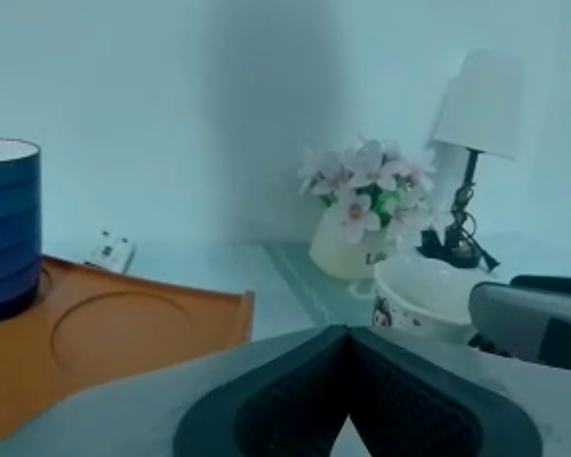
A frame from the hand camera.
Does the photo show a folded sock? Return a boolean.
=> false
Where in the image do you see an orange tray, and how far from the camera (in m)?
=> column 156, row 340, 0.17 m
